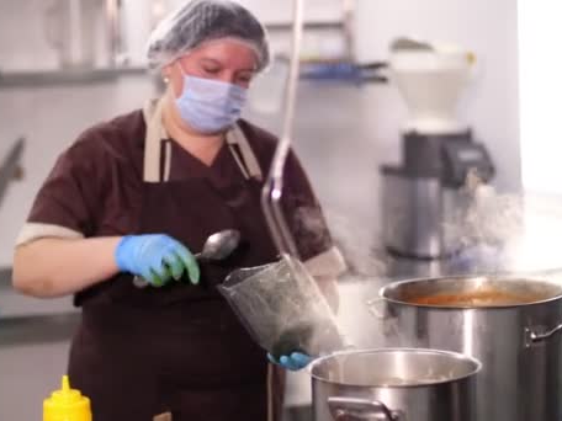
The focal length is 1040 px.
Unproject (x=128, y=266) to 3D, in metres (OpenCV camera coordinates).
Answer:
(-0.24, 0.09, 1.65)

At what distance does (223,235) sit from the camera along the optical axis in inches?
66.4

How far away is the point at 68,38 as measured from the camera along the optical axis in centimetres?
294

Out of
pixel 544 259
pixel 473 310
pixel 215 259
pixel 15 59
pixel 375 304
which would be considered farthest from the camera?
pixel 15 59

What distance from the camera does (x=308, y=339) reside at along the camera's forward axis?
130 centimetres

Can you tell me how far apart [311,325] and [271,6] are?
6.14 ft

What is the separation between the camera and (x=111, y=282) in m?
1.78

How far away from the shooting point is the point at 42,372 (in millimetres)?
2954

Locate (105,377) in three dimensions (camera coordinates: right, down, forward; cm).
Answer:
(-31, 29, 182)

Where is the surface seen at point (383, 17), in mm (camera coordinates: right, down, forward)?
(304, -570, 3095)

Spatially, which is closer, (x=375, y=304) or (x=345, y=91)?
(x=375, y=304)

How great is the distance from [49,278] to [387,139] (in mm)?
1622

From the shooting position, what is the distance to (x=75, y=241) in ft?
5.63

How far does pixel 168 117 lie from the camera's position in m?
1.90

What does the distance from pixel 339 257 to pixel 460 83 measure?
109cm

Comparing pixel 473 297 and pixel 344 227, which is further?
pixel 344 227

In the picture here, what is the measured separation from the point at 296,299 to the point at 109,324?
1.98 feet

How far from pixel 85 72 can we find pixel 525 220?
1393 mm

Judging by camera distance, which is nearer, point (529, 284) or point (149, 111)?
point (529, 284)

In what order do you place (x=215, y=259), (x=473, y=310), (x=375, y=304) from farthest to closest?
(x=215, y=259) > (x=375, y=304) > (x=473, y=310)

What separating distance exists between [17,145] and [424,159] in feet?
3.74

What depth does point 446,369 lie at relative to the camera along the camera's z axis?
110cm

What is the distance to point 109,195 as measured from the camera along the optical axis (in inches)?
71.3
